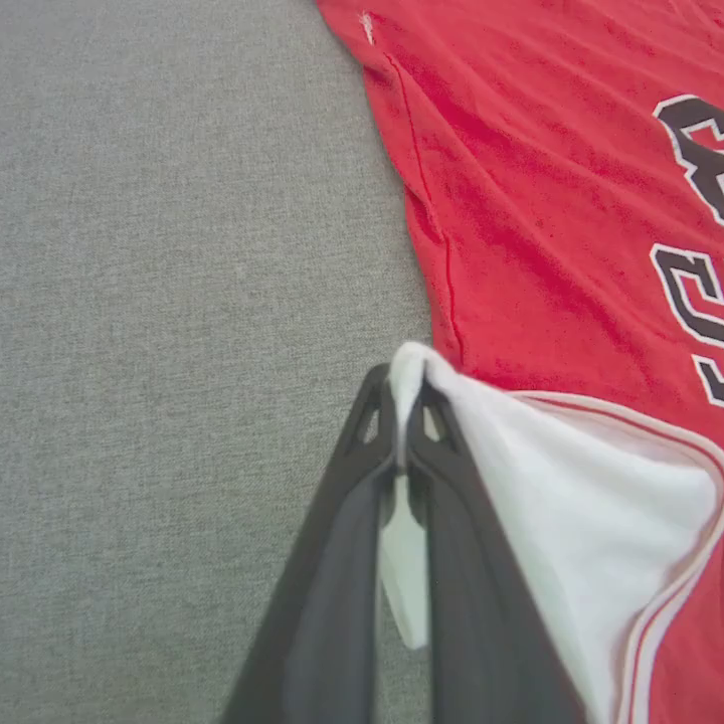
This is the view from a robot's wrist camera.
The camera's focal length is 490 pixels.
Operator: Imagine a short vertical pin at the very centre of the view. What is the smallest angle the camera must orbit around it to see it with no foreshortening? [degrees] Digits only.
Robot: 70
